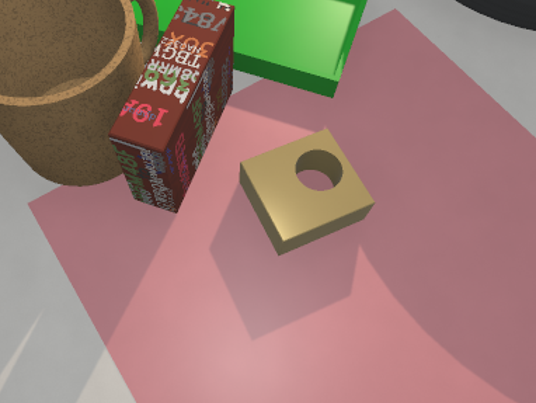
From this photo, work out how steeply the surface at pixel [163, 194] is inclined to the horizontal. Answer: roughly 90°
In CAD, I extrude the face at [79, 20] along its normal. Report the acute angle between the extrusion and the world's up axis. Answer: roughly 88°
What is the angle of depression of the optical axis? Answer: roughly 62°
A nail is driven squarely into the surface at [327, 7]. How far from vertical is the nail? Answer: roughly 0°
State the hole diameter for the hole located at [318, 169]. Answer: roughly 29 mm
